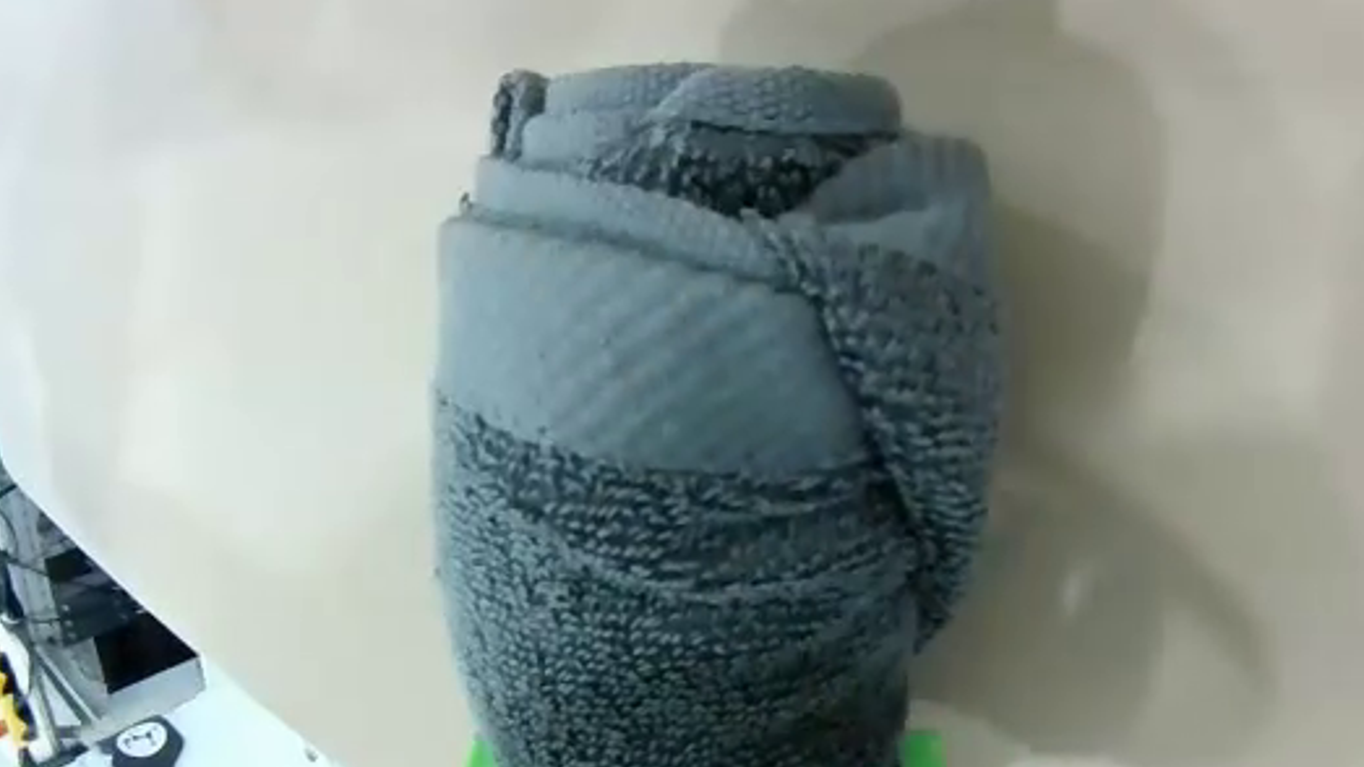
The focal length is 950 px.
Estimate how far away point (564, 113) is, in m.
0.10
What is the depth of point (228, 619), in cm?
33.9
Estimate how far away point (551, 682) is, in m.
0.10
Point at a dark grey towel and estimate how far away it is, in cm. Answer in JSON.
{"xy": [689, 650], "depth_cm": 10.1}
